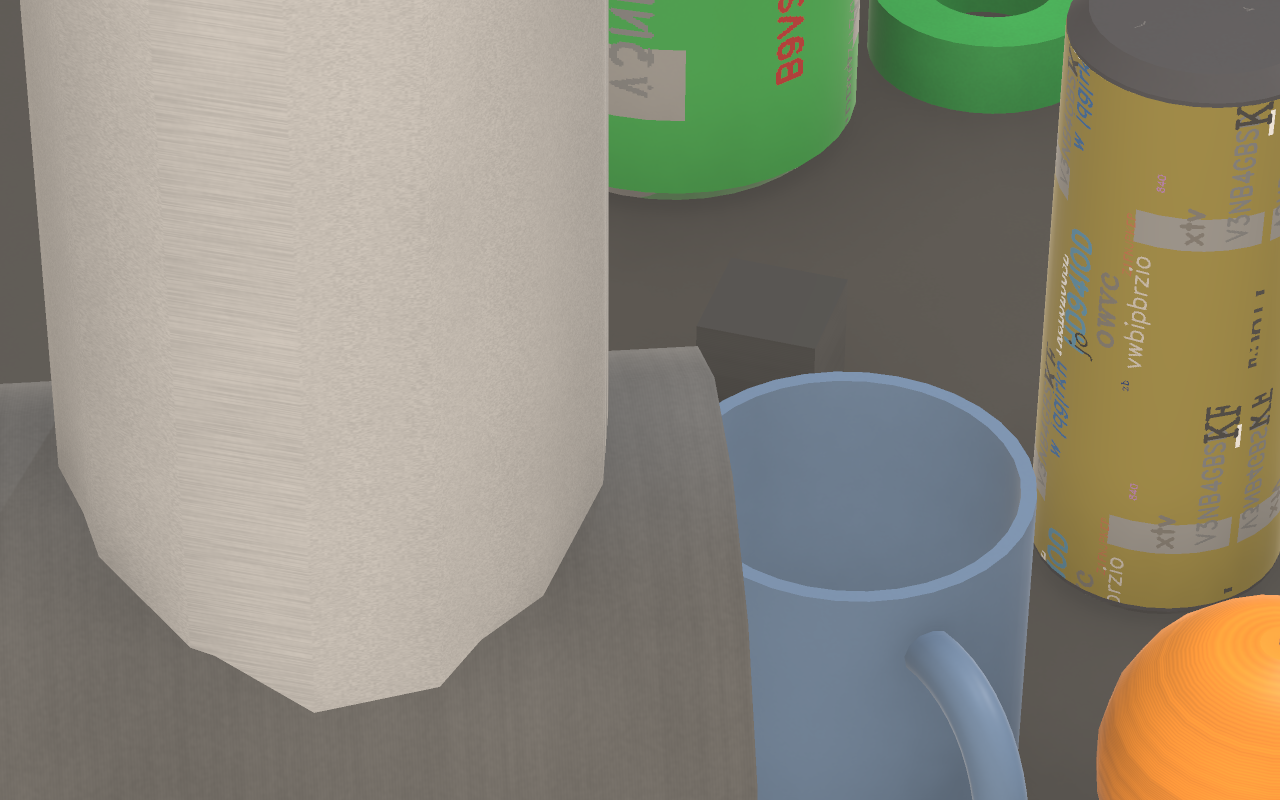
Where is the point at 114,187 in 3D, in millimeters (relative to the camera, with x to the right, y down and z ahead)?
(-64, -26, 576)

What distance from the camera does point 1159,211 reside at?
916mm

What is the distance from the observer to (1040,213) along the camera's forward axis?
1.095 metres

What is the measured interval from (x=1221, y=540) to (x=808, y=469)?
94mm

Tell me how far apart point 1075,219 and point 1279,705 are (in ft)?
0.380

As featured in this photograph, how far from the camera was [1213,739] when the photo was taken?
0.869 meters

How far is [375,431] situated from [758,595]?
0.291 metres

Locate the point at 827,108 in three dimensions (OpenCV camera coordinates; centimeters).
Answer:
(4.4, -6.8, 109.8)

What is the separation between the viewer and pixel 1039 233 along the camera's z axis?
3.573 feet

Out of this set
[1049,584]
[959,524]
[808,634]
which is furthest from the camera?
[1049,584]

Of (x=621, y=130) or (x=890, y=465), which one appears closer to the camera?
(x=890, y=465)

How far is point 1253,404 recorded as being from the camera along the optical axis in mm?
947

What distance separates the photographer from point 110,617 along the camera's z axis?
61.1 centimetres

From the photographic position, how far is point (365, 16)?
0.553 metres

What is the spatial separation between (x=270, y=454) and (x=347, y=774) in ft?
0.158

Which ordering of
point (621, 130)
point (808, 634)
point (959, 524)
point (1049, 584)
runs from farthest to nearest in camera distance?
point (621, 130) → point (1049, 584) → point (959, 524) → point (808, 634)

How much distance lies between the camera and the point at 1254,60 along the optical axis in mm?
903

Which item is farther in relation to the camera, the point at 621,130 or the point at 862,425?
the point at 621,130

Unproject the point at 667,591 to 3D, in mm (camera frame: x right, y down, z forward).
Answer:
(4, 25, 617)

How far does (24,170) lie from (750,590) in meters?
0.300

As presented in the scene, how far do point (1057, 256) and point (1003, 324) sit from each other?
11.6 centimetres

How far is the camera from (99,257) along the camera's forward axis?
0.585 meters
